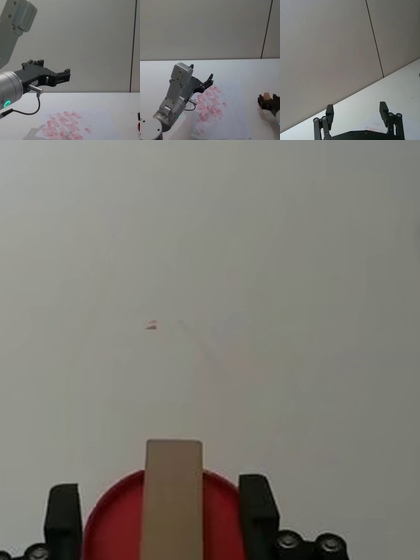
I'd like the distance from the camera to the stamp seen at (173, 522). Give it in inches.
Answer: 6.6 inches
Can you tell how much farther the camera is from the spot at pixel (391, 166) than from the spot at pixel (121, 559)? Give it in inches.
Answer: 7.8 inches
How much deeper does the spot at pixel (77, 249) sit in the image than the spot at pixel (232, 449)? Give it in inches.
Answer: 2.8 inches
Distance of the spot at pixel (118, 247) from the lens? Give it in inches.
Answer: 12.9 inches
